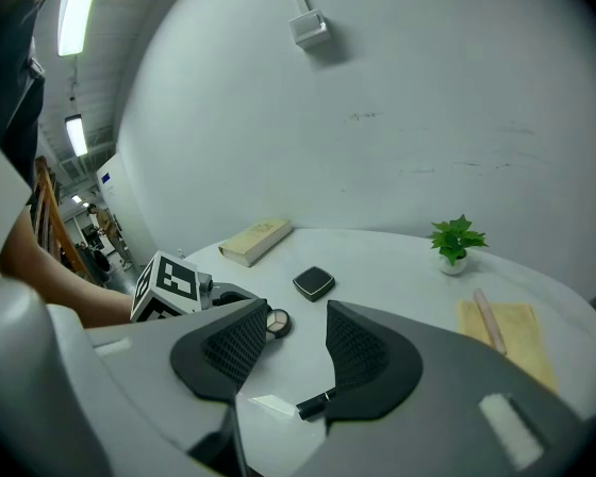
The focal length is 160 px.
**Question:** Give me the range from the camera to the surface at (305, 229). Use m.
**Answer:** 0.567

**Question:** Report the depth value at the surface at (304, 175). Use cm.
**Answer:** 47.2

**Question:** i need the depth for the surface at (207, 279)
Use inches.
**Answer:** 8.0

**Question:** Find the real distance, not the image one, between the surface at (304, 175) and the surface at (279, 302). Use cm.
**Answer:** 36.8

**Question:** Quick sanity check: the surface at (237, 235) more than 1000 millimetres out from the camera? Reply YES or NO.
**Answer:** NO

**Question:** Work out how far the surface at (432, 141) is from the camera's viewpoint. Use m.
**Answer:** 0.270

